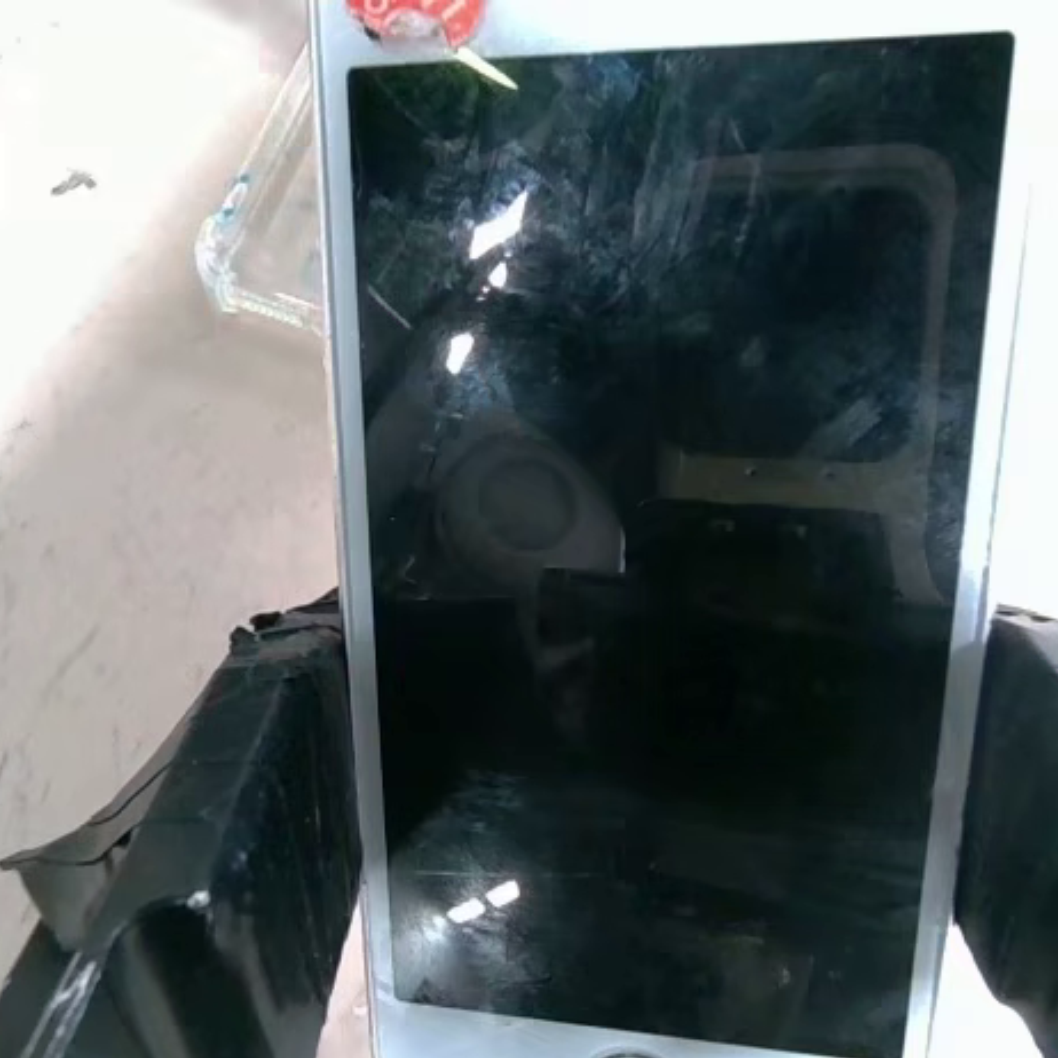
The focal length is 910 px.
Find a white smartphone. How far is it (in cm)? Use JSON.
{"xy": [676, 262], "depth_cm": 6.8}
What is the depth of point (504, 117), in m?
0.07
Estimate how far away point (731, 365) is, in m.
0.07
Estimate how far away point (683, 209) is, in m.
0.07
